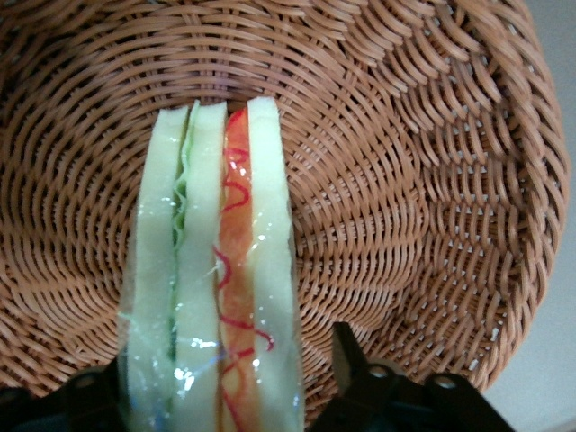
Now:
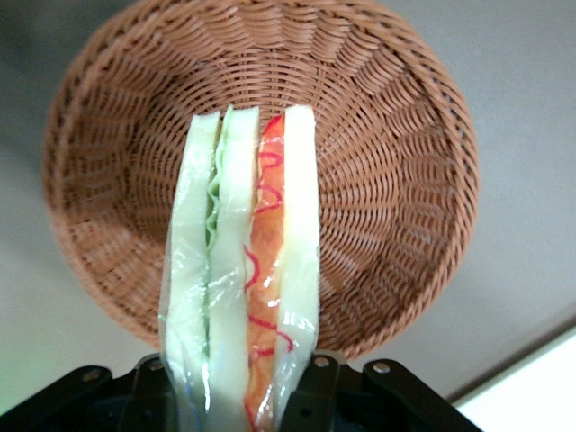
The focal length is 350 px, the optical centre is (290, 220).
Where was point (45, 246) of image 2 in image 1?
out of view
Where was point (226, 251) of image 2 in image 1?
moved
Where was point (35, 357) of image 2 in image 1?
out of view
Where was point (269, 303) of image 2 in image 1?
moved
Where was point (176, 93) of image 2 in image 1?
[100, 42]
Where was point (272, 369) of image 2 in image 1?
moved
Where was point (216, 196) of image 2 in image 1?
moved
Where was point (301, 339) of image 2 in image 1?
moved
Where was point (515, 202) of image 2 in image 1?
hidden
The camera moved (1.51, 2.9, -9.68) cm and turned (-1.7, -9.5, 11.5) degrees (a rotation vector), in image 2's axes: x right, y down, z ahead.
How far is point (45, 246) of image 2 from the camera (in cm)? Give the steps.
Match in image 1: out of view, so can't triangulate
Estimated depth ≈ 30.5 cm
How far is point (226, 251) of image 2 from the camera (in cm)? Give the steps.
Match in image 1: it moved, so can't triangulate
Estimated depth ≈ 11.4 cm
